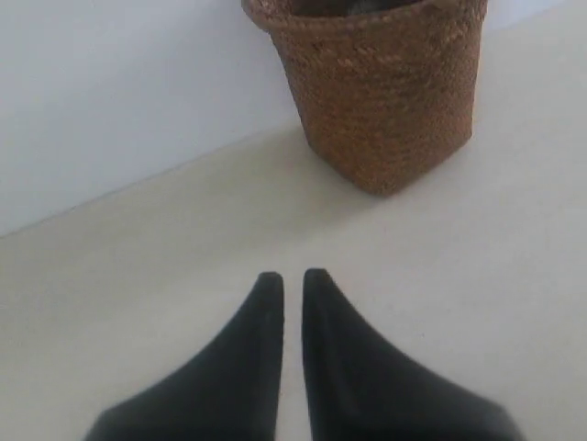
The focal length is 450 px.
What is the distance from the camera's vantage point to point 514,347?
0.382m

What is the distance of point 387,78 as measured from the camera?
0.410m

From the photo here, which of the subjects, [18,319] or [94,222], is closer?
[18,319]

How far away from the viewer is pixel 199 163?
64.5cm

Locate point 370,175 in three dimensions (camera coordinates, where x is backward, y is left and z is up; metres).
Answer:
(-0.506, -0.088, 0.027)

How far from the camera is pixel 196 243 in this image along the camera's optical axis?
537 mm

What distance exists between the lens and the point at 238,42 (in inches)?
22.36

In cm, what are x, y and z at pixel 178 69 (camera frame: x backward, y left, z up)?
(-56.2, 14.0, 16.2)

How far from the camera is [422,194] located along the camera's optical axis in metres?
0.521

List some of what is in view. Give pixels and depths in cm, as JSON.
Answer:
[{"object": "basket", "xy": [385, 102], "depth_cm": 43.2}]

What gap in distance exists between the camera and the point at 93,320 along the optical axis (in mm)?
488

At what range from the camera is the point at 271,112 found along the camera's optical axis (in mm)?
650

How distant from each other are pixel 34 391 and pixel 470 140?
1.819ft

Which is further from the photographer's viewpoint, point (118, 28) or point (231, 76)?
point (231, 76)

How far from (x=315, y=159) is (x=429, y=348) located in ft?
0.949

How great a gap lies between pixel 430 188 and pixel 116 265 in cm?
38.0

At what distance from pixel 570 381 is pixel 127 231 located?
49.0 centimetres
